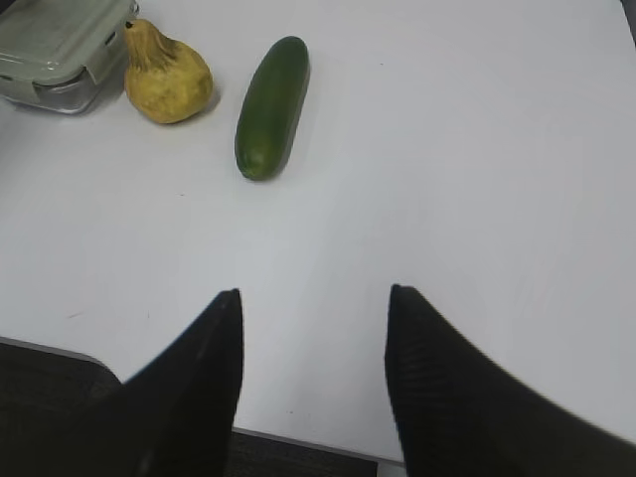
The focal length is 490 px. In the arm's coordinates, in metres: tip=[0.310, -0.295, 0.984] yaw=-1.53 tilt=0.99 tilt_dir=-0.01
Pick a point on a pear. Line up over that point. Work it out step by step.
Pear: pixel (169, 77)
Where the gripper would land: (282, 446)
Offset right in the image ≈ -0.101 m
Offset up in the image ≈ 0.276 m
Image right, in the arm's axes = (cos(yaw), sin(yaw)) = (cos(-1.53), sin(-1.53)) = (0.041, -0.999)
Image up, in the arm's axes = (-sin(yaw), cos(yaw)) = (0.999, 0.041)
Move = offset right · image right + offset up · image up = -0.101 · (0.041, -0.999) + 0.276 · (0.999, 0.041) = (0.272, 0.112) m
New position = tip + move = (0.310, -0.295) + (0.272, 0.112) = (0.582, -0.183) m
Length of the move = √(0.272² + 0.112²) = 0.294 m
Lined up already (within 0.02 m)? 0.294 ≥ 0.02, so no
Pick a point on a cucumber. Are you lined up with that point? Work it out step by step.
Cucumber: pixel (272, 104)
Where the gripper would land: (282, 446)
Offset right in the image ≈ -0.014 m
Offset up in the image ≈ 0.262 m
Image right, in the arm's axes = (cos(yaw), sin(yaw)) = (cos(-1.53), sin(-1.53)) = (0.041, -0.999)
Image up, in the arm's axes = (-sin(yaw), cos(yaw)) = (0.999, 0.041)
Move = offset right · image right + offset up · image up = -0.014 · (0.041, -0.999) + 0.262 · (0.999, 0.041) = (0.261, 0.025) m
New position = tip + move = (0.310, -0.295) + (0.261, 0.025) = (0.571, -0.270) m
Length of the move = √(0.261² + 0.025²) = 0.262 m
Lined up (within 0.02 m)? 0.262 ≥ 0.02, so no
